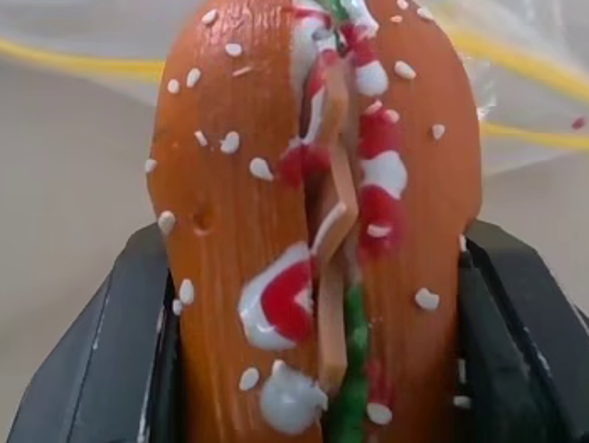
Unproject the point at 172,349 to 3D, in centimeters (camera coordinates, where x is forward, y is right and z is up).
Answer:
(6.4, -1.2, -1.2)

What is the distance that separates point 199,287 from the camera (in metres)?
0.065

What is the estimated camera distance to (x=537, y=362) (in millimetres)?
63

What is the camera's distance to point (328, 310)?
63 millimetres

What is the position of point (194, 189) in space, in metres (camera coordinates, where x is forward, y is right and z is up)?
(0.066, -0.010, 0.003)

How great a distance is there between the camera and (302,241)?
0.063 metres

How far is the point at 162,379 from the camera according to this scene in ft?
0.200

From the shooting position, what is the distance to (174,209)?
0.068 metres

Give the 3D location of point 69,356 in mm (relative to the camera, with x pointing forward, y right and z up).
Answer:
(62, -21, -13)

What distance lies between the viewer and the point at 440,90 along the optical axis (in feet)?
0.241

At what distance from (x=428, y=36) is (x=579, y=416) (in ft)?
0.139

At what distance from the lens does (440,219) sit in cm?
6.9

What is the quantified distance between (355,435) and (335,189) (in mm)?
23

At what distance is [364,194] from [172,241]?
0.020 metres

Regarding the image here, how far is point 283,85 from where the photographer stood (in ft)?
0.217
